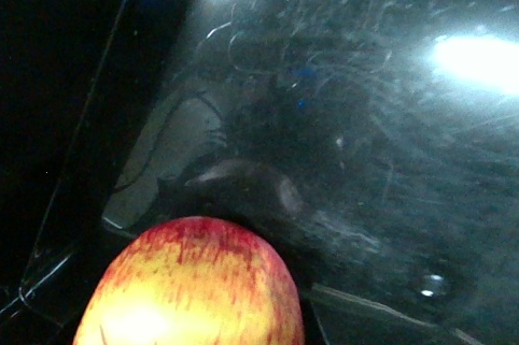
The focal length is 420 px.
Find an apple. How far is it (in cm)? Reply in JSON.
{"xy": [187, 329], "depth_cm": 10.7}
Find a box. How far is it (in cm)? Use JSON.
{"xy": [392, 129], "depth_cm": 14.3}
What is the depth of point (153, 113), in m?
0.16
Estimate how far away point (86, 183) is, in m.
0.17
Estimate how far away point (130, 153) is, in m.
0.17
